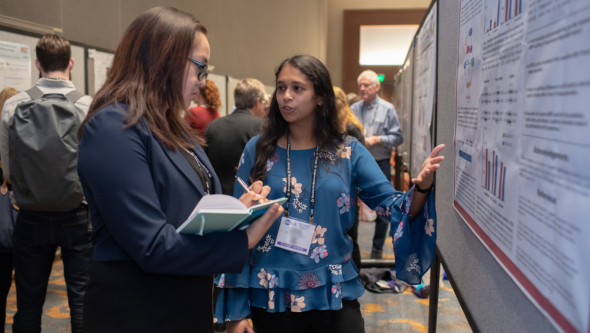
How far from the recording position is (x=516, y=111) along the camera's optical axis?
2.40 feet

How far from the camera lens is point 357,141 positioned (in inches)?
61.9

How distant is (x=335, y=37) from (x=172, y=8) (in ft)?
40.3

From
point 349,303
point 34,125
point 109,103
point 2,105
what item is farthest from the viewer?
point 2,105

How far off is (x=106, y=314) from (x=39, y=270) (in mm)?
1269

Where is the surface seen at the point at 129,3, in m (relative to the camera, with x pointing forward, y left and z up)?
(4.18, 1.69, 1.66)

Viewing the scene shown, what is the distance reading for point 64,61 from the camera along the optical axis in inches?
81.0

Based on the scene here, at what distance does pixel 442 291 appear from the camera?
3211 millimetres

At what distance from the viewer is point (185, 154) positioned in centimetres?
105

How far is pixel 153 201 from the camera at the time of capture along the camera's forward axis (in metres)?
0.90

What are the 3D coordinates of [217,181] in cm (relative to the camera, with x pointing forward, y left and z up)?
(116, 22, -4)

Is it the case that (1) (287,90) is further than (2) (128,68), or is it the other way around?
(1) (287,90)

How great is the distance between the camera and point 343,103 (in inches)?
130

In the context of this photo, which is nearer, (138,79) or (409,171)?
(138,79)

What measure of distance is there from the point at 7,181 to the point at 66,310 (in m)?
1.24

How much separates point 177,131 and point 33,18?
2954 mm

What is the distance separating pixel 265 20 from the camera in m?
8.00

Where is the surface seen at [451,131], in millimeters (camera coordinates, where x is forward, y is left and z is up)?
(1356, -517, 114)

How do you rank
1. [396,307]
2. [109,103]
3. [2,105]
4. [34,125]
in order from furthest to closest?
[396,307] > [2,105] > [34,125] > [109,103]

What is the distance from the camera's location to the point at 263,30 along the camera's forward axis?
7910mm

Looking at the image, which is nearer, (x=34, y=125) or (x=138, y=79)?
(x=138, y=79)

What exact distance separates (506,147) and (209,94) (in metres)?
3.13

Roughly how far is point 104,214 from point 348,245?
0.82m
